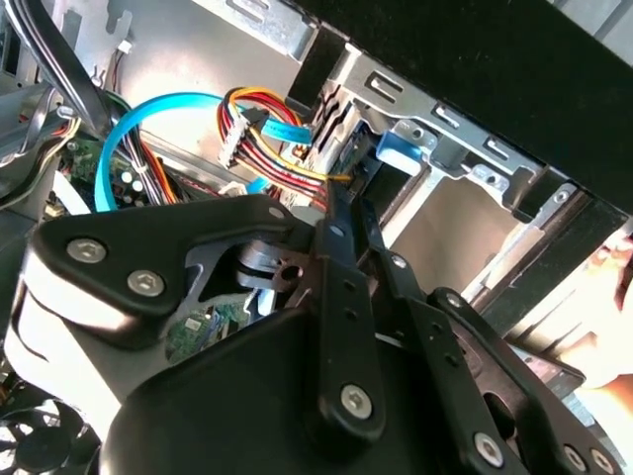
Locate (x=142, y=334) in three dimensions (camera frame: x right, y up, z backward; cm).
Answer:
(-3.1, -1.8, -6.9)

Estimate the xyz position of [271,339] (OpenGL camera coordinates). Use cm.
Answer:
(-0.9, -2.0, -7.6)

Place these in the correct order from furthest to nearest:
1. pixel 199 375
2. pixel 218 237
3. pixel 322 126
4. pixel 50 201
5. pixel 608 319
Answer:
1. pixel 608 319
2. pixel 50 201
3. pixel 322 126
4. pixel 218 237
5. pixel 199 375

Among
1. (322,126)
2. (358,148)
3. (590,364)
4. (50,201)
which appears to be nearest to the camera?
(358,148)

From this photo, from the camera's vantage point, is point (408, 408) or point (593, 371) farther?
point (593, 371)

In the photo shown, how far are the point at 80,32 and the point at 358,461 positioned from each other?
0.25 m

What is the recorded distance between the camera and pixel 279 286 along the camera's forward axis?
0.11 meters

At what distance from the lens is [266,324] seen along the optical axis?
80mm

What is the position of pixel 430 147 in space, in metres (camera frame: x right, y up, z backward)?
(0.042, 0.032, -0.143)

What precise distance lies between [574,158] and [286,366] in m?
0.12

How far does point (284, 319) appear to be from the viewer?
0.08m

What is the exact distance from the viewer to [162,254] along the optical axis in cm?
7.9

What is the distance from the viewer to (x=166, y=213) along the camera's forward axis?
9.0cm

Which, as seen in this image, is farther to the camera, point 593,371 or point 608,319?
point 593,371

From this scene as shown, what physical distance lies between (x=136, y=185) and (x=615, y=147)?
0.939 ft

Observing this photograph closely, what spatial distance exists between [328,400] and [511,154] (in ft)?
0.37

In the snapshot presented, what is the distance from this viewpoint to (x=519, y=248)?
6.07 inches

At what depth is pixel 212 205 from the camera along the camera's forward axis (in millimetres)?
102

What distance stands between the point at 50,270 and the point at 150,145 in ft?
0.85

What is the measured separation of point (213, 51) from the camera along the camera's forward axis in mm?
271

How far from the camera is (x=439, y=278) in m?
0.23

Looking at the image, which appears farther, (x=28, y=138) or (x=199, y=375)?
(x=28, y=138)

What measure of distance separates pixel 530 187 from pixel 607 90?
3.7 cm
